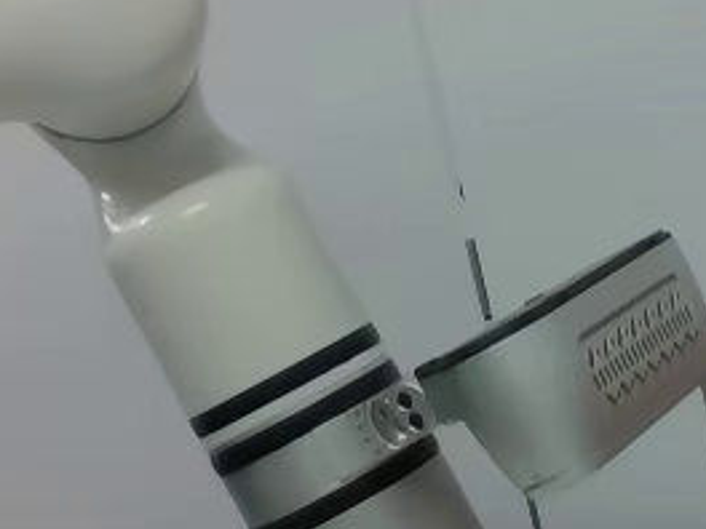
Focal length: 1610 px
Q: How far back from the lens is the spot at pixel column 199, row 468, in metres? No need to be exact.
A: 0.94
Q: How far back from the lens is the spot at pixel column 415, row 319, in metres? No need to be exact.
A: 0.94
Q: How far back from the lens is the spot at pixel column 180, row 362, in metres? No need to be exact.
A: 0.45
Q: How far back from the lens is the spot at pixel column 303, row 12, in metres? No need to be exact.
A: 0.92
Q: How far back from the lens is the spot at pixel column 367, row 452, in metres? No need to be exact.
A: 0.44
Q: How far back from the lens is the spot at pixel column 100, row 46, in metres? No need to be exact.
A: 0.42
